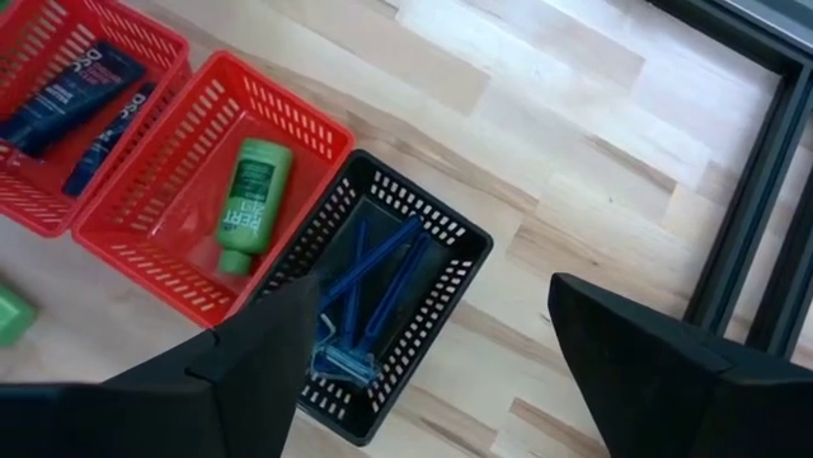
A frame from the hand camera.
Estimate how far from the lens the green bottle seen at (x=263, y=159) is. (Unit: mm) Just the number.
295
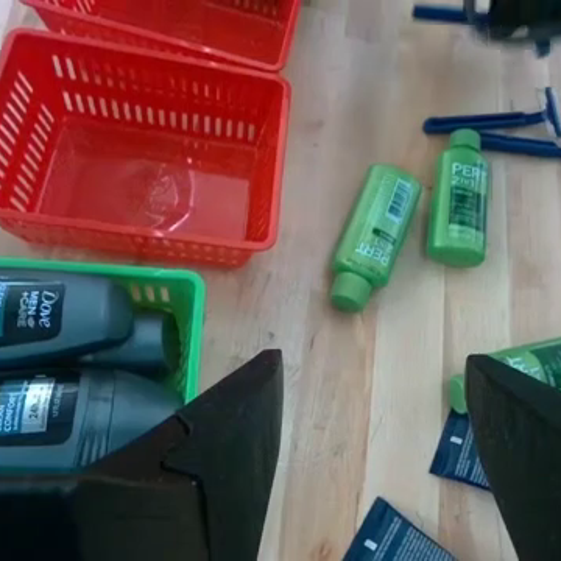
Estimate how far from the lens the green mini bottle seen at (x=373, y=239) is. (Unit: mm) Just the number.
302
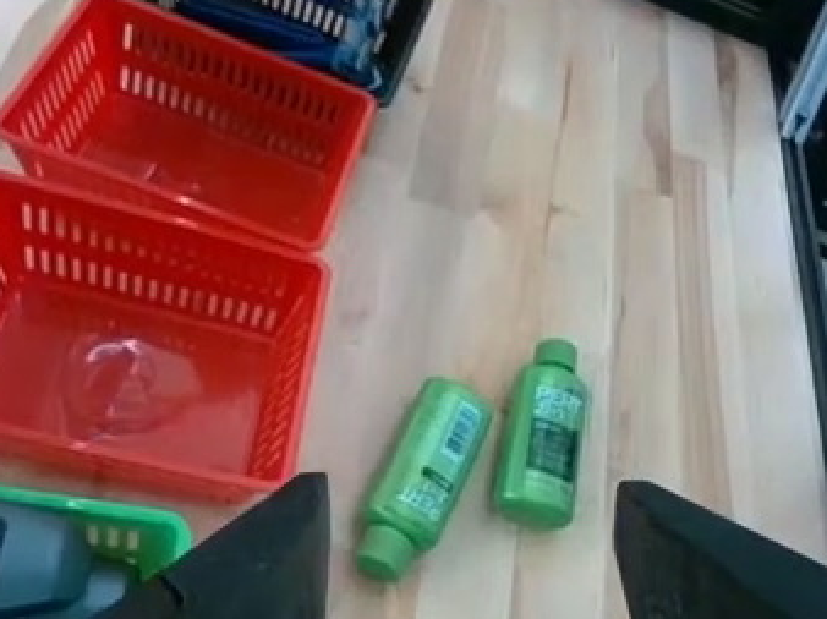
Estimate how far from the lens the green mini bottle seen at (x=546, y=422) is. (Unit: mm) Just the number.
385
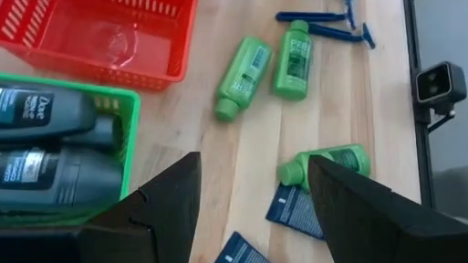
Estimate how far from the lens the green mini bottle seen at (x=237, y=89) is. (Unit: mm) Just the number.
295
